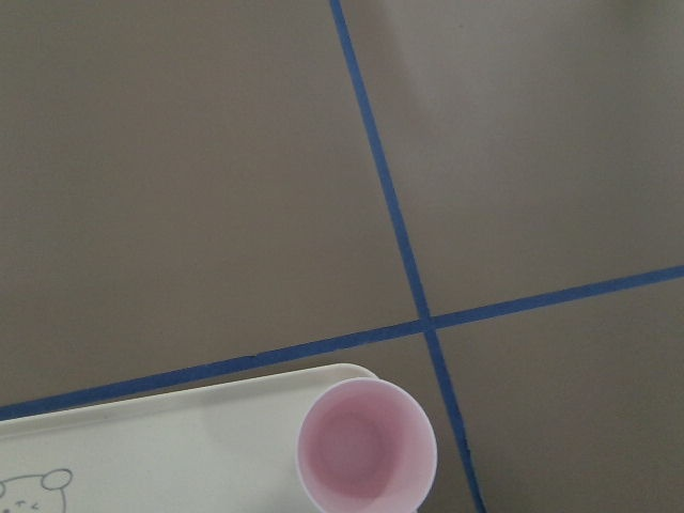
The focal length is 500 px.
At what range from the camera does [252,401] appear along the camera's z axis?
35.4 centimetres

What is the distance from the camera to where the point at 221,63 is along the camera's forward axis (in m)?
0.454

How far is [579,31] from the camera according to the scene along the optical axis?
51.8cm

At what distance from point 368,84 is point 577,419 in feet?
1.097

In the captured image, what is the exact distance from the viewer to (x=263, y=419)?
350 millimetres

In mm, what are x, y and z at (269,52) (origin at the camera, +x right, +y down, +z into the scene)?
(-68, -193, 464)

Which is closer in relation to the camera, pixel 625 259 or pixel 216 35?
pixel 625 259

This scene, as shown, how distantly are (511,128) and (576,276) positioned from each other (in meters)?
0.149

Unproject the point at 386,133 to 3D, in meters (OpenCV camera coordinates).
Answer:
(0.039, -0.114, 0.447)

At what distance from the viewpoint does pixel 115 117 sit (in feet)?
1.388

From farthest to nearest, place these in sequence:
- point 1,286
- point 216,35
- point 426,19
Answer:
point 426,19 > point 216,35 > point 1,286

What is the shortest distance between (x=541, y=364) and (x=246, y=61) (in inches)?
14.42

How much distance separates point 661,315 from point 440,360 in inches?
7.65

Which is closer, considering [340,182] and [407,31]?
[340,182]

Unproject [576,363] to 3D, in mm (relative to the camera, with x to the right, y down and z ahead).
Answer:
(183, 82, 389)

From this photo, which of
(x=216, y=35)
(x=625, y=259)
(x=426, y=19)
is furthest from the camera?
(x=426, y=19)

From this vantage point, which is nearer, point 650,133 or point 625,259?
point 625,259

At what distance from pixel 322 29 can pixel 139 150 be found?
8.27 inches

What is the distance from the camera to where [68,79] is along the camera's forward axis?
43.1 cm

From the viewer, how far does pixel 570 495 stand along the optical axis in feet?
1.161

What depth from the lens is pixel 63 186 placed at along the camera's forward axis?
0.396 m

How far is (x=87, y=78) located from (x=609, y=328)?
49.0 cm

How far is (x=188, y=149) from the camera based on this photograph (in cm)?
42.0
